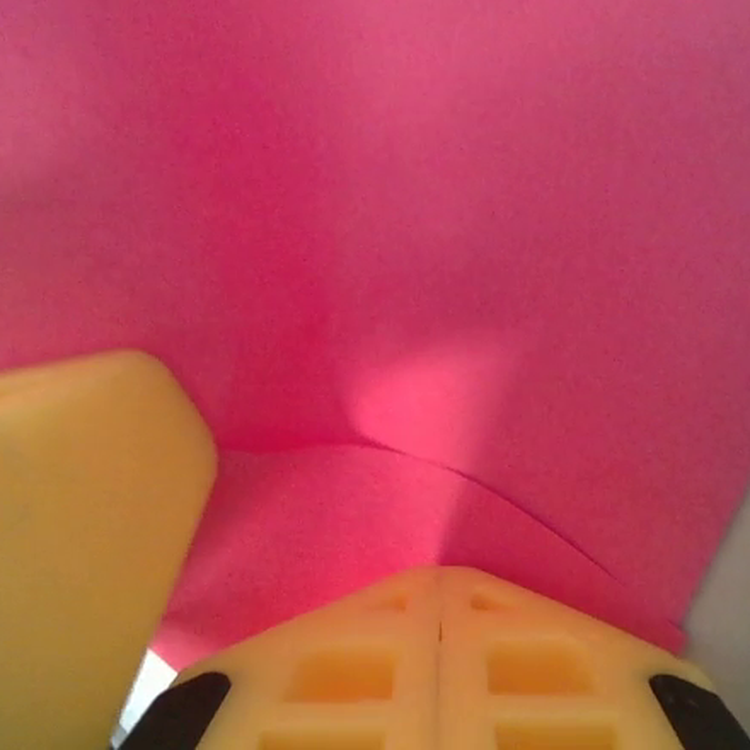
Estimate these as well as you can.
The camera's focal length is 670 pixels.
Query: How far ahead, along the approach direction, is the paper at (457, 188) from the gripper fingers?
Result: 0.6cm
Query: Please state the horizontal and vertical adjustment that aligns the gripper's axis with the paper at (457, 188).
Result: 0.1cm to the right; 5.6cm up
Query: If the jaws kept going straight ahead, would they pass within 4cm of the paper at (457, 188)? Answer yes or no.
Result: no
